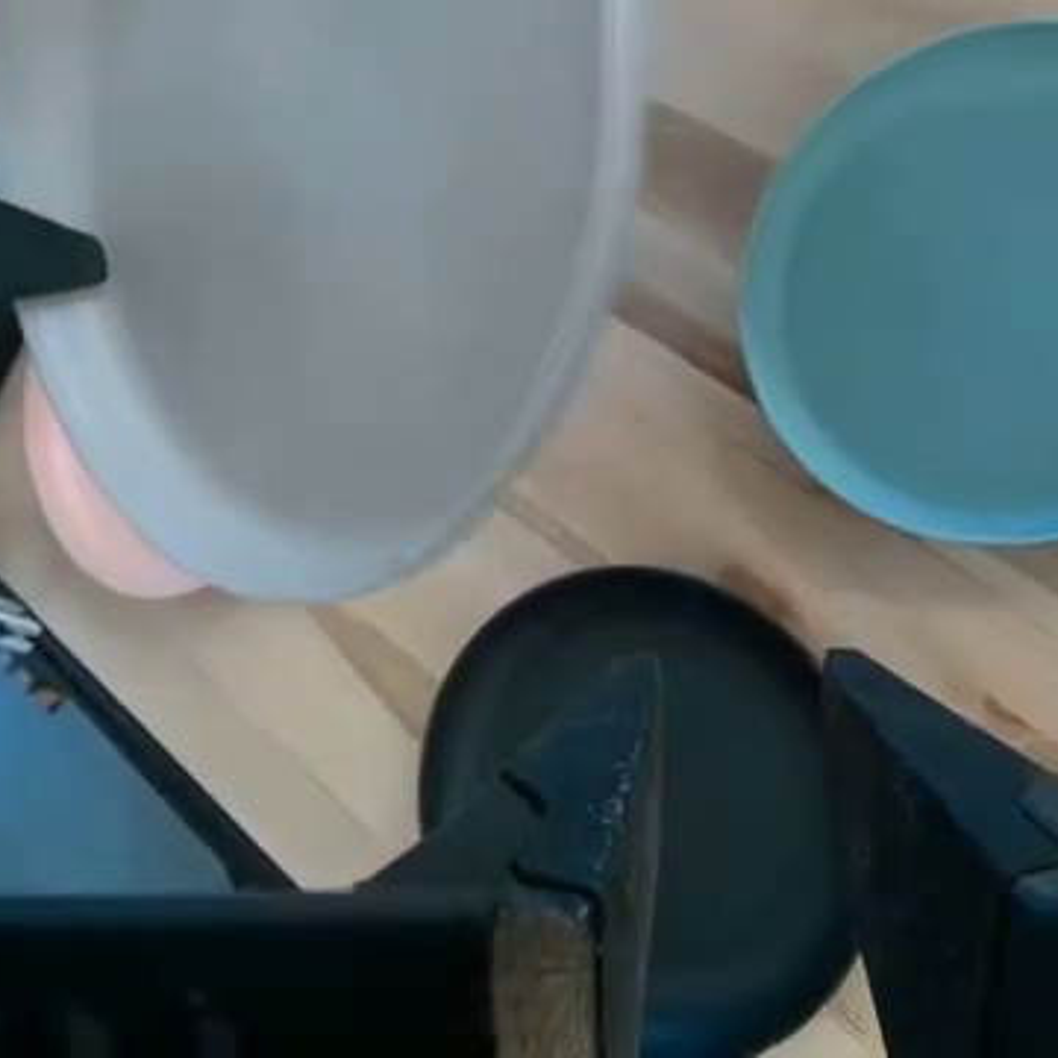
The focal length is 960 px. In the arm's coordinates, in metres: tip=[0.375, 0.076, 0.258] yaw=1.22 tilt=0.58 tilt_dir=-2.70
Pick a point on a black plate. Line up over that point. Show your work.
Black plate: at (745, 780)
Going straight down, the gripper lands at: (989, 607)
Offset right in the picture ≈ -0.093 m
Offset up in the picture ≈ -0.070 m
Picture right, in the arm's axes = (cos(yaw), sin(yaw)) = (cos(1.22), sin(1.22)) = (0.344, 0.939)
Picture up, in the arm's axes = (-sin(yaw), cos(yaw)) = (-0.939, 0.344)
Move = offset right × picture right + offset up × picture up = -0.093 × (0.344, 0.939) + (-0.070) × (-0.939, 0.344) = (0.034, -0.111) m
New position = tip + move = (0.375, 0.076) + (0.034, -0.111) = (0.409, -0.035) m
Distance to move = √(0.034² + (-0.111)²) = 0.116 m
Lined up before moving (within 0.02 m)? 0.116 ≥ 0.02, so no
